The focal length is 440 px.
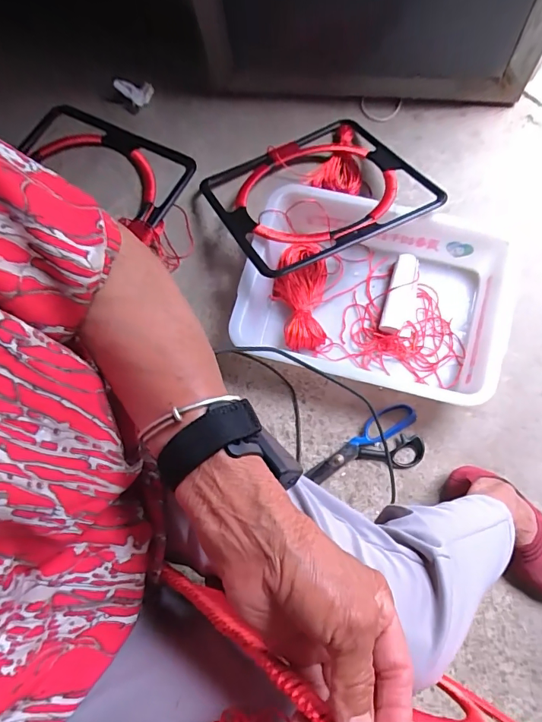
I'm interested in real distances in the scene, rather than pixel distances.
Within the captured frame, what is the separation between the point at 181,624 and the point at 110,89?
1.077 m

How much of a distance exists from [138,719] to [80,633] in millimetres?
71

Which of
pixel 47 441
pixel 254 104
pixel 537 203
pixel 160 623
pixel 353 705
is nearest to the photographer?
pixel 353 705

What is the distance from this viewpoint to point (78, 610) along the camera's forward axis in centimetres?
30.0

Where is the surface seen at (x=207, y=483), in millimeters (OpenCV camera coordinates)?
(-34, 68, 238)

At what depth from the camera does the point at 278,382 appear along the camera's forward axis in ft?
2.516

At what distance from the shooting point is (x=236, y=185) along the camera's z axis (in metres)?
0.927

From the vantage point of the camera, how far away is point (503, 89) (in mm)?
829

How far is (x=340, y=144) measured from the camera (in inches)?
34.05

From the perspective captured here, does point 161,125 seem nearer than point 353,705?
No

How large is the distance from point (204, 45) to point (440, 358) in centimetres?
77.6

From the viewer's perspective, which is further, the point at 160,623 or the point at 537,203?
the point at 537,203

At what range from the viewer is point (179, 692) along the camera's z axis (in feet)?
0.947

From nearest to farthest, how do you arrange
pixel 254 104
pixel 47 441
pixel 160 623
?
pixel 47 441, pixel 160 623, pixel 254 104

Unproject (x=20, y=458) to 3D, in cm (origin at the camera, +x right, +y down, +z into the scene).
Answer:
(-12.8, 5.2, 23.5)

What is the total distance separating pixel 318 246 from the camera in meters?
0.741

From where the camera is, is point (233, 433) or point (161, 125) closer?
point (233, 433)

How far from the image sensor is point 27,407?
0.242 meters

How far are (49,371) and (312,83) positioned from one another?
2.900ft

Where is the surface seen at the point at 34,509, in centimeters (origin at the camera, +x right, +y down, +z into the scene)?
(-12.5, 8.0, 23.8)

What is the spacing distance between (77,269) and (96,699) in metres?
0.288

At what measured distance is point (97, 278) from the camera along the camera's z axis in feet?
0.883

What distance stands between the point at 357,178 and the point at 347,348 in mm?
326
